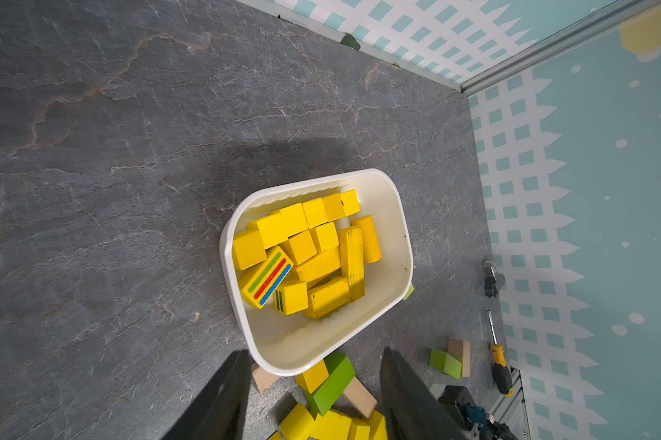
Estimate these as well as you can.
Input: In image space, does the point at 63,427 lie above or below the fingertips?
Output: below
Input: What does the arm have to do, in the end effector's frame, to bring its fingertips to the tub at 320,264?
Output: right: 0.9 cm / down: 10.0 cm / forward: 19.8 cm
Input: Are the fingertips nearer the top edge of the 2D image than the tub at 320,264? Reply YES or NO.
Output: NO
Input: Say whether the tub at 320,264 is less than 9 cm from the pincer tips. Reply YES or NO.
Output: NO
